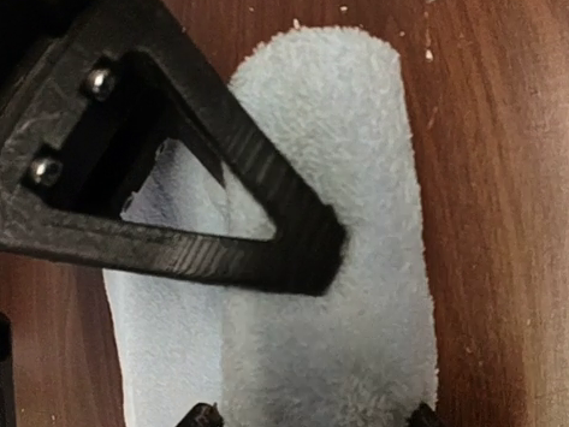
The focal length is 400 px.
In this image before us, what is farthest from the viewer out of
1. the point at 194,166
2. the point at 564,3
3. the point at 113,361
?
the point at 113,361

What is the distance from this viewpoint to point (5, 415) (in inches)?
3.68

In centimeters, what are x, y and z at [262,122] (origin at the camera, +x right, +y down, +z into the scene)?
(-0.6, -2.3, 10.2)

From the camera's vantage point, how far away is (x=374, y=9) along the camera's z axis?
12.9 centimetres

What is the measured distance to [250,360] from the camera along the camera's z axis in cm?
9.0

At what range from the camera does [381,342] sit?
88mm

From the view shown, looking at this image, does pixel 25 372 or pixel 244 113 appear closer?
pixel 244 113

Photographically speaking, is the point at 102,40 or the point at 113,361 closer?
the point at 102,40

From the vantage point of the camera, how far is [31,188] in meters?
0.07

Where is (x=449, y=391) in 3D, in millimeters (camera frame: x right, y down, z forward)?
(48, 53, 105)

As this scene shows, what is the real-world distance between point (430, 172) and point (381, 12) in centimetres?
6.1

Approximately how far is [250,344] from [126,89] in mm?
64

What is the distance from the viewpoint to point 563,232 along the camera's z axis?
3.68 inches

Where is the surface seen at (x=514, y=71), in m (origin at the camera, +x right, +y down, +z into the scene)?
(0.069, -0.043, 0.104)

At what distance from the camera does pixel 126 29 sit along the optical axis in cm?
7.2

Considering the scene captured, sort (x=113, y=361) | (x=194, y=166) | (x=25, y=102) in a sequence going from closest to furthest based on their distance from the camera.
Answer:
(x=25, y=102) → (x=194, y=166) → (x=113, y=361)

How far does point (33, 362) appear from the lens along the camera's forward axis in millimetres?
234

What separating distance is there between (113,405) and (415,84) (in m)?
0.20

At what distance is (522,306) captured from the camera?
0.10 meters

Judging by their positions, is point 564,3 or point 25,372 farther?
point 25,372

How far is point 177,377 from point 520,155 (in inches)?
5.63

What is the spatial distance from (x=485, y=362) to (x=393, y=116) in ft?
0.24
